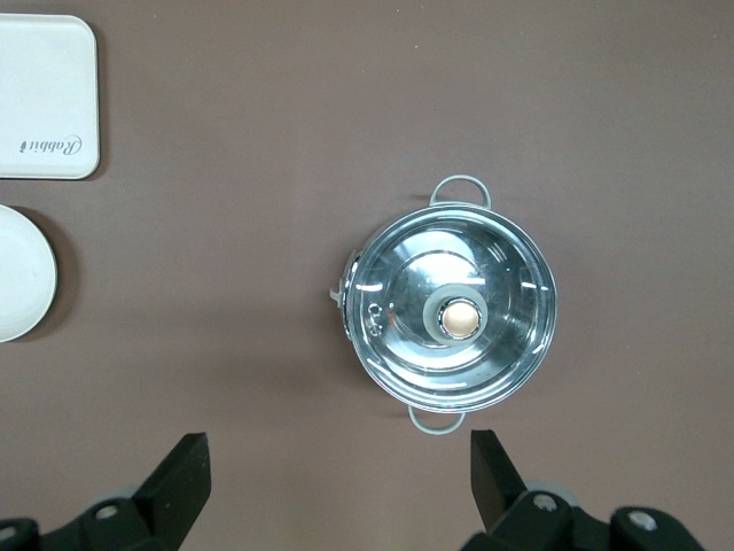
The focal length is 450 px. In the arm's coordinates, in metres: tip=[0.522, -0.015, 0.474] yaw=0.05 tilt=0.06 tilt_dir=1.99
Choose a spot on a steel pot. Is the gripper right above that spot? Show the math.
Steel pot: at (444, 299)
Where the gripper would land: (365, 309)
Error right in the image ≈ 0.085 m
Error up in the image ≈ 0.018 m
Image right, in the arm's axes = (cos(yaw), sin(yaw)) = (cos(0.05), sin(0.05)) = (0.999, 0.050)
Image up, in the arm's axes = (-sin(yaw), cos(yaw)) = (-0.050, 0.999)
Move = error right × image right + error up × image up = 0.085 × (0.999, 0.050) + 0.018 × (-0.050, 0.999) = (0.084, 0.022) m
Goal = tip + move = (0.522, -0.015) + (0.084, 0.022) = (0.606, 0.007) m
Length of the move = √(0.084² + 0.022²) = 0.087 m
Lined up (within 0.02 m)? 0.087 ≥ 0.02, so no
